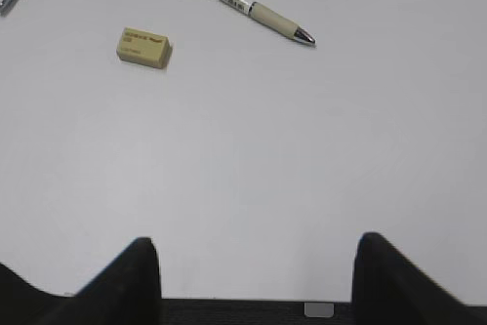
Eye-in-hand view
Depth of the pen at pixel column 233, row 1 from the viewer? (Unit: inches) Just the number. 14.2
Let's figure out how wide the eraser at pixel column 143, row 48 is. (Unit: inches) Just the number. 0.9
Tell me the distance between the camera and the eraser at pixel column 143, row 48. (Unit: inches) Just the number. 13.4
